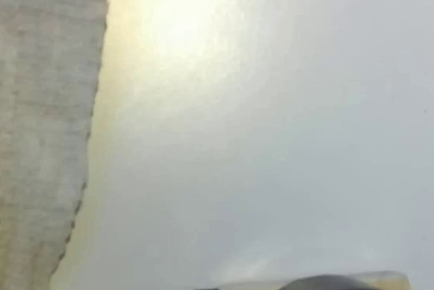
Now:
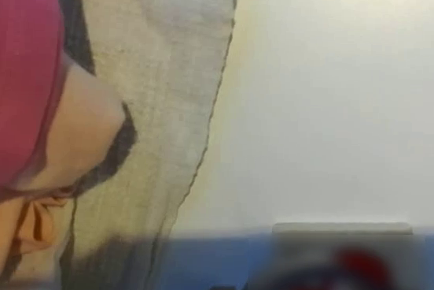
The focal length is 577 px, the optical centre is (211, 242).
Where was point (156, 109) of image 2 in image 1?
[1, 132]
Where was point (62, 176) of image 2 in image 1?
out of view
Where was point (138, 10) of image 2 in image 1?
out of view
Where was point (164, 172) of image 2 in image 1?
[24, 225]
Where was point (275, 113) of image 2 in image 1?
[178, 127]
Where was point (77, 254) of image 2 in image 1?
out of view
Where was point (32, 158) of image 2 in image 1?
out of view
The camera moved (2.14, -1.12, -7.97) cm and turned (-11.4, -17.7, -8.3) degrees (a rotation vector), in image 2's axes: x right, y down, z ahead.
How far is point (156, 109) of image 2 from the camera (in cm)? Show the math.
Same point in image 1: (1, 132)
Lens distortion: small
With the camera's turn undone = (1, 132) rotated by (11.4, 17.7, 8.3) degrees = (207, -1)
Disparity in y = -1 - 109 = -110 px
Pixels from centre = -1 - 242 = -243 px
Depth = (focal length * move down - pixels from centre * move ahead) / disparity = (577 * (-1.12) - (-243) * (-7.97)) / (-110) = (-646.24 - 1936.71) / (-110) = -2582.95 / (-110) = 23.5 cm
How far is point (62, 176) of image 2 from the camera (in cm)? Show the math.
Same point in image 1: out of view, so can't triangulate
Depth ~ 21.9 cm
